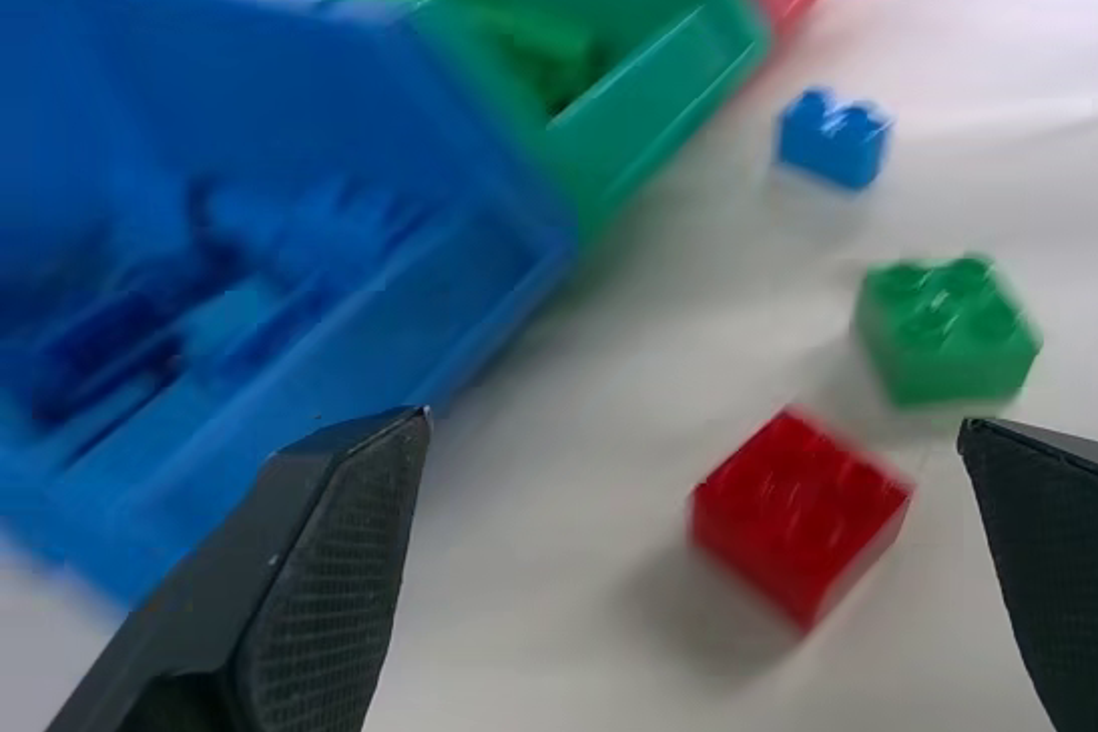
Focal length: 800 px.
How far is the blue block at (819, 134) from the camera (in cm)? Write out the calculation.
Real span ≈ 3.6 cm
Edge pixels: (779, 123), (885, 154)
Apparent span = √((885 − 779)² + (154 − 123)²) = 110 px
Depth = focal length × real span / apparent span = 800 × 3.6 / 110 = 26.2 cm
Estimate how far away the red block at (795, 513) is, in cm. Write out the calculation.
Real span ≈ 3.5 cm
Edge pixels: (744, 579), (848, 447)
Apparent span = √((848 − 744)² + (579 − 447)²) = 168 px
Depth = focal length × real span / apparent span = 800 × 3.5 / 168 = 16.7 cm
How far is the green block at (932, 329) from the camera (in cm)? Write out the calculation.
Real span ≈ 4.0 cm
Edge pixels: (860, 333), (1030, 325)
Apparent span = √((1030 − 860)² + (333 − 325)²) = 170 px
Depth = focal length × real span / apparent span = 800 × 4.0 / 170 = 18.8 cm
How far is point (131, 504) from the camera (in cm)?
13.2
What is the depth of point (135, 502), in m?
0.132
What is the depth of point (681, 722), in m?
0.151
